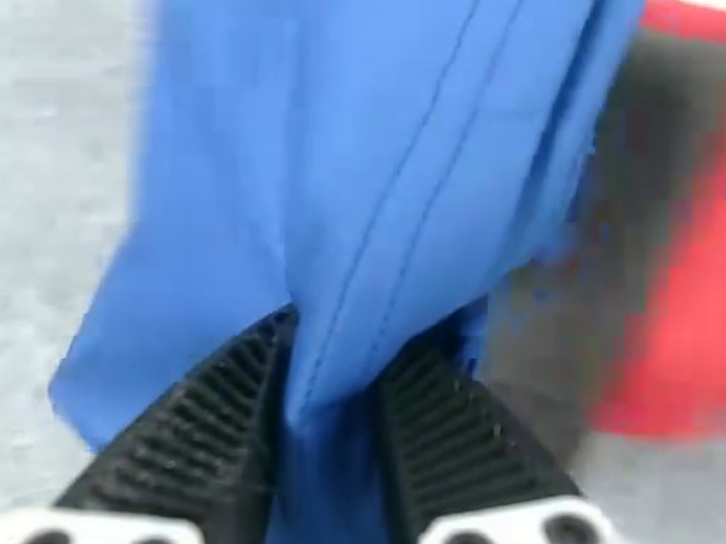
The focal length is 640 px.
Camera distance of the spot at [54, 64], in m? Leave out the unit.

0.241

What margin of depth does the spot at [9, 288] have over the spot at [112, 529], in m? Leave out the unit.

0.185

So how far away from us is the spot at [6, 320] in this picture, in m? Leave out the unit.

0.264

